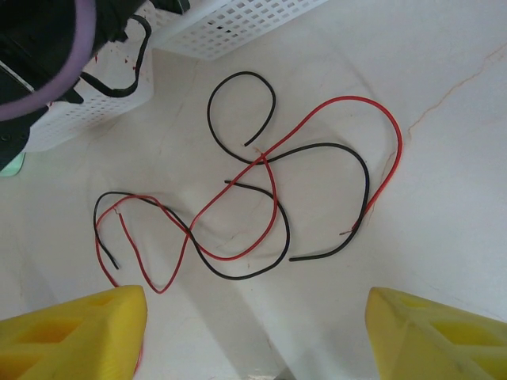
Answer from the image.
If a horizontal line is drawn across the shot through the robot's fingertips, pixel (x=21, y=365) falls below it.
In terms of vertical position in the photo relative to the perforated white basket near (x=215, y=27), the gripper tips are further down.
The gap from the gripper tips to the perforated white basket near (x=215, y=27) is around 258 millimetres.
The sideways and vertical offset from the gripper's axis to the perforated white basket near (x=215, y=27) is 36 millimetres to the left and 78 millimetres up.
